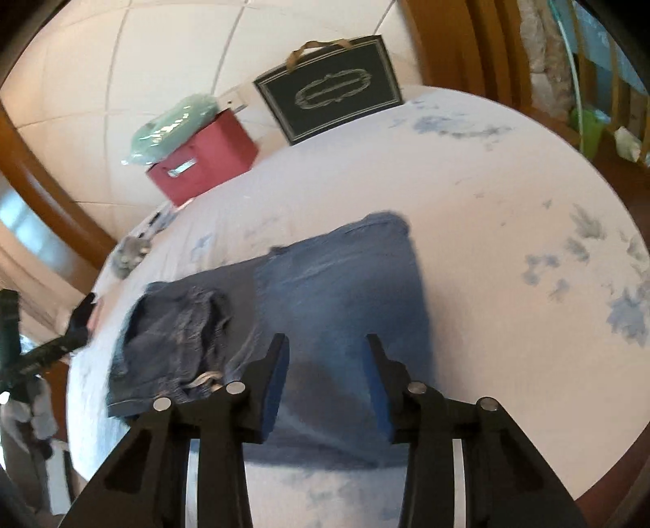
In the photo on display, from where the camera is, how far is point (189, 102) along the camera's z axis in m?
0.39

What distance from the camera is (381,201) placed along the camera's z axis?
30.2 centimetres

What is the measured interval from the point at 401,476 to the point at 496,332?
0.14 meters

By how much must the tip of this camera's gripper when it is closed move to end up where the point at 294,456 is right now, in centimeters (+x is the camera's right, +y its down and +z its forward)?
(-2.7, 11.5, 3.9)

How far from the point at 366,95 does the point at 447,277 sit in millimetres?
447

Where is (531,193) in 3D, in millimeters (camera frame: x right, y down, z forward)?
(253, -99, 215)

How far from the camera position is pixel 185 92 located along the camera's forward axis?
0.56 metres

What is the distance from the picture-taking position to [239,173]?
526 mm

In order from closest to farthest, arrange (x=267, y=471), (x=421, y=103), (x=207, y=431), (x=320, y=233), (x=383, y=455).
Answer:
(x=207, y=431) < (x=383, y=455) < (x=267, y=471) < (x=320, y=233) < (x=421, y=103)

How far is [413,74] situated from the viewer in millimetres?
636

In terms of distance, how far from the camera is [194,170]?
50.7 centimetres

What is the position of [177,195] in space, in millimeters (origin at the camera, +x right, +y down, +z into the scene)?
(-403, -216, 574)

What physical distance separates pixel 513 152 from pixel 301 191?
34.4 centimetres

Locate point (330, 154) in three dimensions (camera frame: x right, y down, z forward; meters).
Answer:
(0.011, -0.220, 0.418)

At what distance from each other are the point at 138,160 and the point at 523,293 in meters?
0.70

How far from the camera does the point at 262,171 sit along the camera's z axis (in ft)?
1.60

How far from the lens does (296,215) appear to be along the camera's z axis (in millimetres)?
353

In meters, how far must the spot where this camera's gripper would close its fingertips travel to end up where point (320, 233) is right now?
0.20

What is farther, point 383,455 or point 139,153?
point 139,153

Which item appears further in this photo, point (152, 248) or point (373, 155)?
point (152, 248)

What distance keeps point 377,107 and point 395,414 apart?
57.7cm

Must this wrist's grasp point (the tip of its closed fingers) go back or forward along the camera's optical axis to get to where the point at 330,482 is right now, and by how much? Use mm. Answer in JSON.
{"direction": "forward", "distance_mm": 23}

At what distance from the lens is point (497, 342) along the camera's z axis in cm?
16.5

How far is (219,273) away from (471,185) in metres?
0.35

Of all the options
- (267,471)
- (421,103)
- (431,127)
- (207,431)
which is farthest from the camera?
(421,103)

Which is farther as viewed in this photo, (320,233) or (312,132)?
(312,132)

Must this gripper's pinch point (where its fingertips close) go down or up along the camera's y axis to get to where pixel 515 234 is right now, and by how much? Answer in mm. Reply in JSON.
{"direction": "up", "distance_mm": 79}
